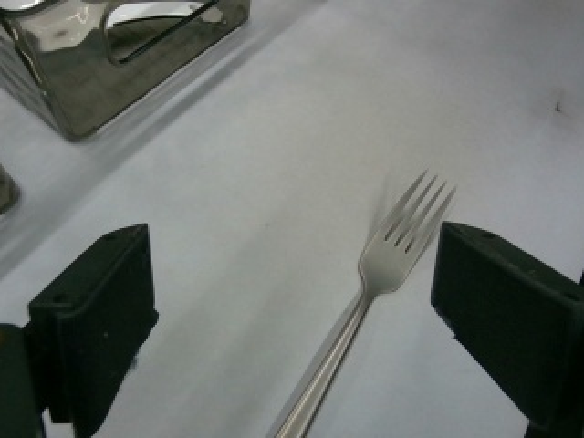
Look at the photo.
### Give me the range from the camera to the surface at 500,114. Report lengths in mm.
264 millimeters

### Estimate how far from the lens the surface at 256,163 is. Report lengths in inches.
8.5 inches

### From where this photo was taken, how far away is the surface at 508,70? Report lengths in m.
0.286 meters

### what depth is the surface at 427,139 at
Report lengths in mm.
244 millimeters

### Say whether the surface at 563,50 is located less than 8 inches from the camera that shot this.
no

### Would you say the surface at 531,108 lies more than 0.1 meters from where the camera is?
yes

